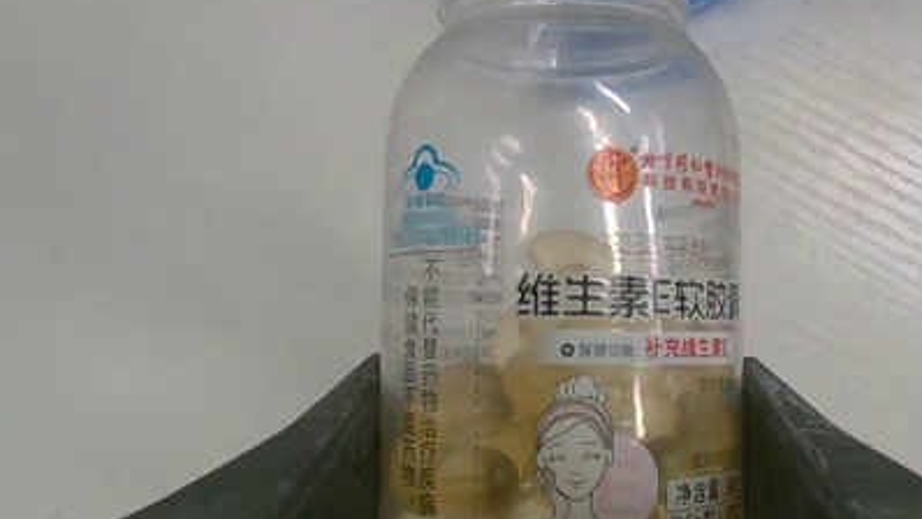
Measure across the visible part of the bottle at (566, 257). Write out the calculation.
Actual span ≈ 4.7 cm
Edge pixels: (385, 257), (737, 257)
Span in pixels = 737 − 385 = 352 px
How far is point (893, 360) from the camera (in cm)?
28.3
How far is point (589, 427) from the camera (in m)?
0.10
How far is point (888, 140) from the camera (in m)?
0.29
